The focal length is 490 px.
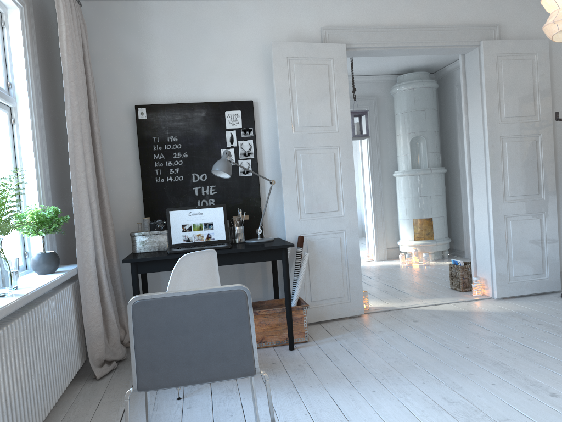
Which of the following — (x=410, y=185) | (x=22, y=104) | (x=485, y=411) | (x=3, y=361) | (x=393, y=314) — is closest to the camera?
(x=3, y=361)

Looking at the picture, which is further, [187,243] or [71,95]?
[187,243]

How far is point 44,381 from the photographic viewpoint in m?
2.38

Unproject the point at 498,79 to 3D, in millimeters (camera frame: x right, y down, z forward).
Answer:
(1963, -1266, 4390)

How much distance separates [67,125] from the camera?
2973 mm

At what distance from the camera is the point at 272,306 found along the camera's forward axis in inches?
152

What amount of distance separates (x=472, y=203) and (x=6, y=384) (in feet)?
13.7

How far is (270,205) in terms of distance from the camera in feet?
13.6

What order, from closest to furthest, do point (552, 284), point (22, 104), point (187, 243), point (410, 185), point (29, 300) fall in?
point (29, 300) < point (22, 104) < point (187, 243) < point (552, 284) < point (410, 185)

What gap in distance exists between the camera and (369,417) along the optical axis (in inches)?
92.4

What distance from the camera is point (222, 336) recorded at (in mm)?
1740

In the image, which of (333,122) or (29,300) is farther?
(333,122)

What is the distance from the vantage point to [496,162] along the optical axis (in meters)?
4.41

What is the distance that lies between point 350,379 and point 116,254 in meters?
1.94

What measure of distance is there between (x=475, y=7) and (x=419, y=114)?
260cm

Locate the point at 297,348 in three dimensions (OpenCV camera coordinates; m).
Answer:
(0.12, 0.93, 3.50)

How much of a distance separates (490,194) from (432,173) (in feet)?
8.50

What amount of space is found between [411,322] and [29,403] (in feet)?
9.20

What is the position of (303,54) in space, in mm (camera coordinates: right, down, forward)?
(188, -1363, 4017)

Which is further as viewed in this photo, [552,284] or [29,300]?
[552,284]

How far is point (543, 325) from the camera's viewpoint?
360cm

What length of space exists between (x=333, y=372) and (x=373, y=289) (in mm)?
2522

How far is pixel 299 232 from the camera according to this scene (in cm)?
403
